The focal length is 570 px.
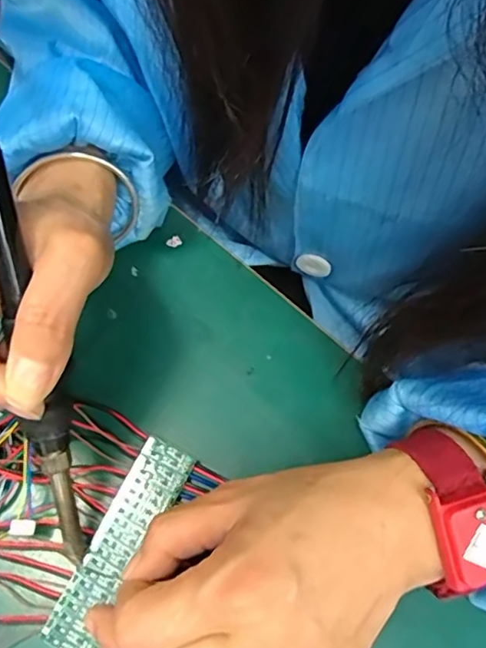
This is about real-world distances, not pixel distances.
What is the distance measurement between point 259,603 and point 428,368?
0.430 feet

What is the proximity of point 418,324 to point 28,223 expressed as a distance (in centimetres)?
18.0

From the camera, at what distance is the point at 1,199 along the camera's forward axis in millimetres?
203

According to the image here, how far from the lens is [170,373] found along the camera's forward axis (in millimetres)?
298

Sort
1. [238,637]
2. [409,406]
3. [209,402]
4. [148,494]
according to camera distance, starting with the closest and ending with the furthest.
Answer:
[238,637] → [409,406] → [148,494] → [209,402]

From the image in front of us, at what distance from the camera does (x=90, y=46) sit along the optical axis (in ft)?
1.006

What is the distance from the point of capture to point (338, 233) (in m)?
0.273

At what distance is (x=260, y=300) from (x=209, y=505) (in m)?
0.114

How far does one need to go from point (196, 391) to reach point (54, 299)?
0.369 ft

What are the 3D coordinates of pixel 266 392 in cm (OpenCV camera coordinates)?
(1.2, 3.5, 29.4)

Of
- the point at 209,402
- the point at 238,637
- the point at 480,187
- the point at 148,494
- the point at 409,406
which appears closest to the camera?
the point at 238,637

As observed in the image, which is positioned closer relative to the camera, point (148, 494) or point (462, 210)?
point (462, 210)

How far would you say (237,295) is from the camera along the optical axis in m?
0.307

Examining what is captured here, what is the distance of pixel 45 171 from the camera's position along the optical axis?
0.266m

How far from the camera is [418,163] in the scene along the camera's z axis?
218 millimetres

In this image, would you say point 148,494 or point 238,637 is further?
point 148,494

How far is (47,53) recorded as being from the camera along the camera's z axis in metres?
0.290

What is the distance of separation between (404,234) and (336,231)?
33mm

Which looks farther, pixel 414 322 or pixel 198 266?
pixel 198 266

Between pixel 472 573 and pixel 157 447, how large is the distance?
5.59 inches

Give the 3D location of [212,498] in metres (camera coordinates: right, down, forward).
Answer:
(-0.013, 0.072, 0.236)

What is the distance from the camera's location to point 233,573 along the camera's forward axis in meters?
0.197

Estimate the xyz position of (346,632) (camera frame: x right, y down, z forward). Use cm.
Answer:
(3.7, 11.0, 20.9)
